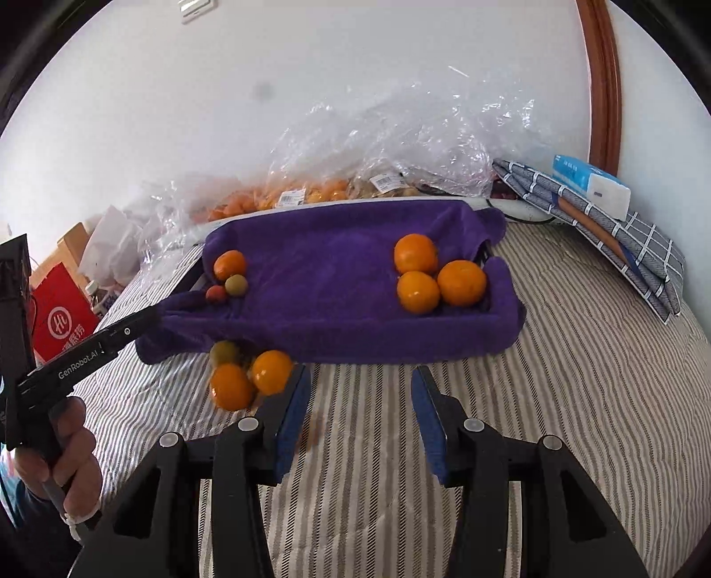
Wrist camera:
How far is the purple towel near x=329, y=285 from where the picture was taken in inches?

11 inches

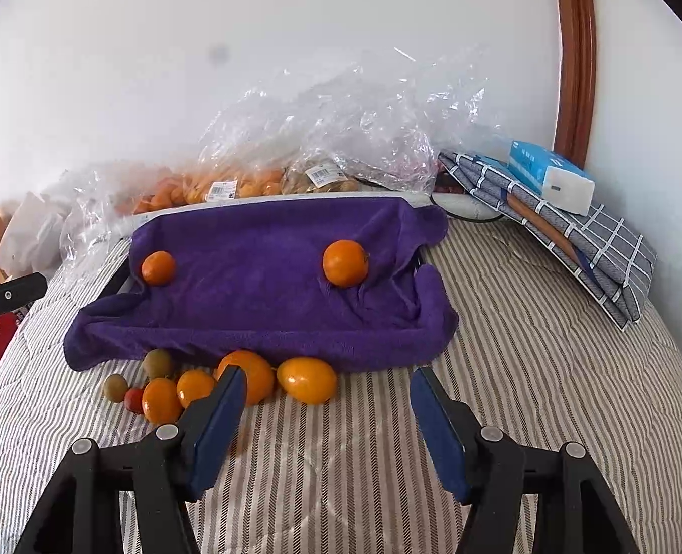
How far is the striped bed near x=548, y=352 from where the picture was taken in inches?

9 inches

